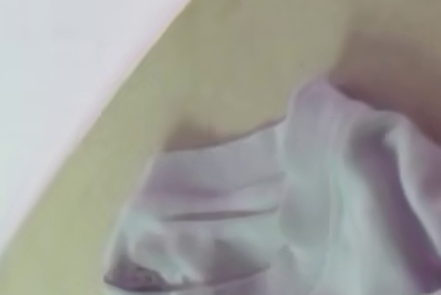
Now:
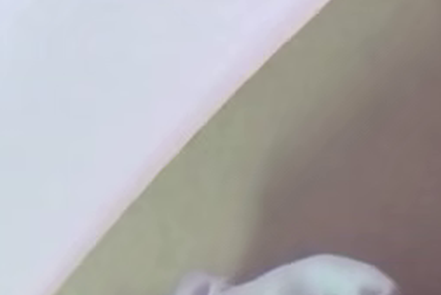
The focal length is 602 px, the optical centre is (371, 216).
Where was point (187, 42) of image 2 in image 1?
out of view
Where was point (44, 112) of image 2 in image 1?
out of view
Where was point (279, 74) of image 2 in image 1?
out of view
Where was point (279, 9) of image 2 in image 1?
out of view
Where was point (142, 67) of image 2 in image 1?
out of view
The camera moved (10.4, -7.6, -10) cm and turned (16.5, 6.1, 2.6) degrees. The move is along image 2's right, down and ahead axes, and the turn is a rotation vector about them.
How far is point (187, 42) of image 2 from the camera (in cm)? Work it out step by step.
Match in image 1: out of view, so can't triangulate
Depth ≈ 24.5 cm
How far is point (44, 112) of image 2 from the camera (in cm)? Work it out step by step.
Match in image 1: out of view, so can't triangulate
Depth ≈ 23.6 cm
